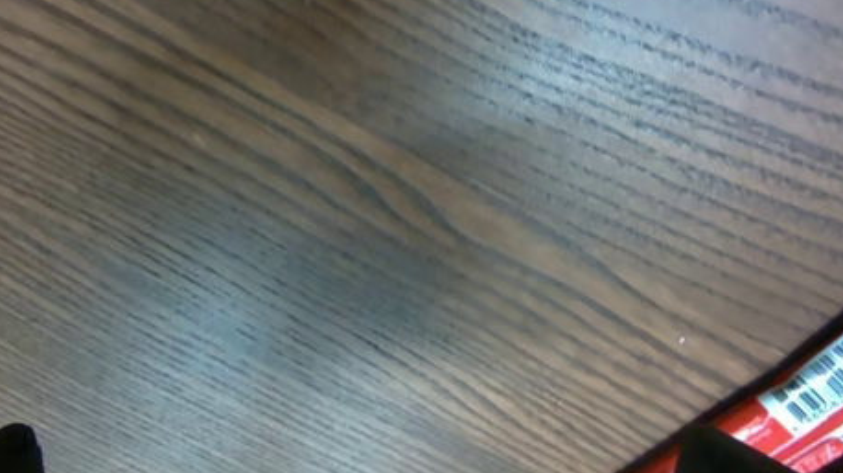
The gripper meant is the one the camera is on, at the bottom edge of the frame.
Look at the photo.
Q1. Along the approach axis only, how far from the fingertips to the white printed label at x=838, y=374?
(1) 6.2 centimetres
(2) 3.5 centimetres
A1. (1) 6.2 centimetres

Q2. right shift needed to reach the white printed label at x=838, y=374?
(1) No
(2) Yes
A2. (2) Yes

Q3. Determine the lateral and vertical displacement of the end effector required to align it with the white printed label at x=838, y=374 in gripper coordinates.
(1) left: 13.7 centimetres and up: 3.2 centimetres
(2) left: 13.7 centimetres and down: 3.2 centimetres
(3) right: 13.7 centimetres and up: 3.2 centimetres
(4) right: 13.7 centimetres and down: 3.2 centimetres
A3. (4) right: 13.7 centimetres and down: 3.2 centimetres

